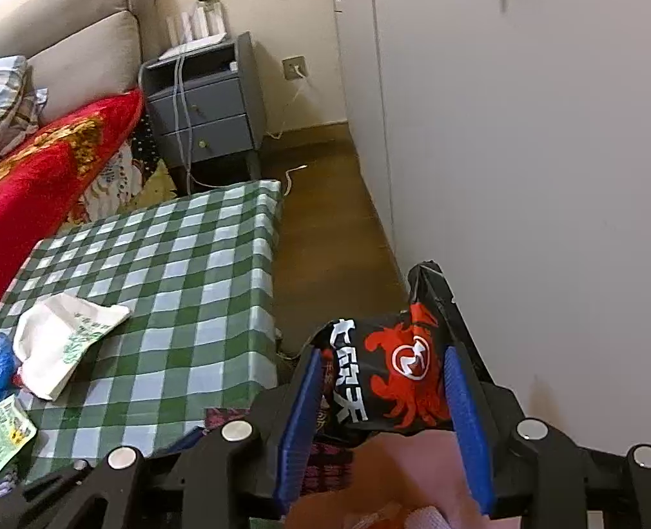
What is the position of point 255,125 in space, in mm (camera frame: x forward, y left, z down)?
(1254, 243, -461)

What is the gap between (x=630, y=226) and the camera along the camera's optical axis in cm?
11.9

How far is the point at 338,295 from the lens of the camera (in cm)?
88.9

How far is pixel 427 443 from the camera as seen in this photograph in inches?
13.79

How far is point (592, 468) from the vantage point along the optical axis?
0.060 metres

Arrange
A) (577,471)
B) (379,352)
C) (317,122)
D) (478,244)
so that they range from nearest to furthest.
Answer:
1. (577,471)
2. (379,352)
3. (478,244)
4. (317,122)

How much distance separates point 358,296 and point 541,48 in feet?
2.438

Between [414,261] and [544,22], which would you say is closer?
[544,22]

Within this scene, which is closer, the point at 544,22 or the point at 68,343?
the point at 544,22

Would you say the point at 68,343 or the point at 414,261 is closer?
the point at 68,343

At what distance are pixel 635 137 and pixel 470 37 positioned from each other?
0.164 metres

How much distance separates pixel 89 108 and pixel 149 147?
25.4 centimetres

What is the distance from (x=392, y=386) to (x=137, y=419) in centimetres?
27.8

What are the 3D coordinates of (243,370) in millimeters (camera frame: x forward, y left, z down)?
(318, 70, 87)

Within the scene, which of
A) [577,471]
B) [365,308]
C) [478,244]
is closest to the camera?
[577,471]

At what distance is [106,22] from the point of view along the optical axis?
3.273ft

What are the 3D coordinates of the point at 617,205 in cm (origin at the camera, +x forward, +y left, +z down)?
(12.4, -11.5, -2.4)

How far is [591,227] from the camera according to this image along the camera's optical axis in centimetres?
14.6

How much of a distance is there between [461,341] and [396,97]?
47.0cm

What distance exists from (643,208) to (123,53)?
140.9cm

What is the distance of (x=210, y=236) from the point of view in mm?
508

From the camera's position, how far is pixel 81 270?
51.0cm

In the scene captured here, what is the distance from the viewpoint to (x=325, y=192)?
126.0 centimetres
